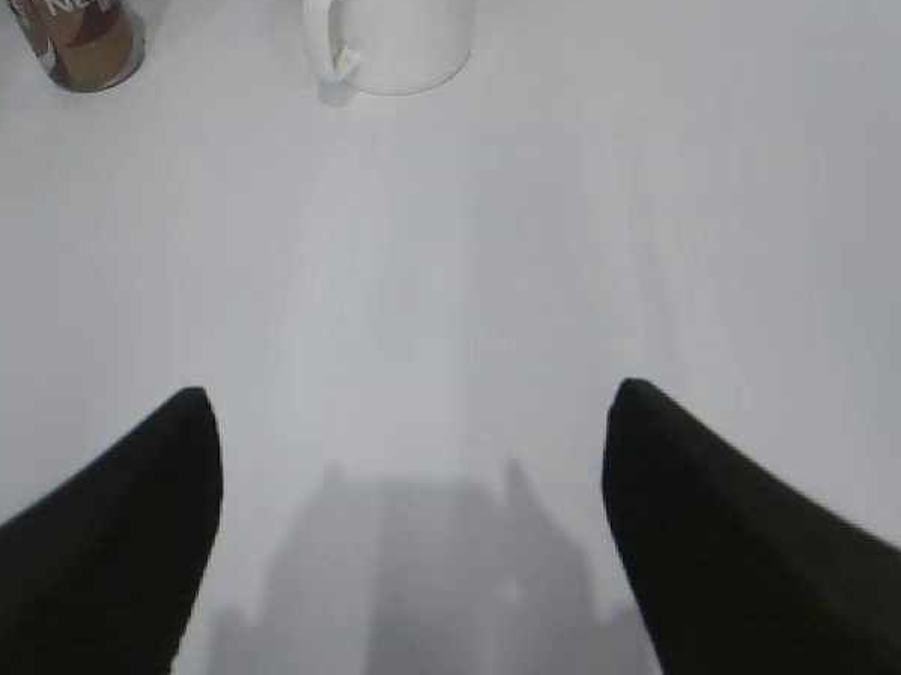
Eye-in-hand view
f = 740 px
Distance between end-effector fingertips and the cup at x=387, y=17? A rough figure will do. 0.31 meters.
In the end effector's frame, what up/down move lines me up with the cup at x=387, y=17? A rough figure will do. Up 0.04 meters.
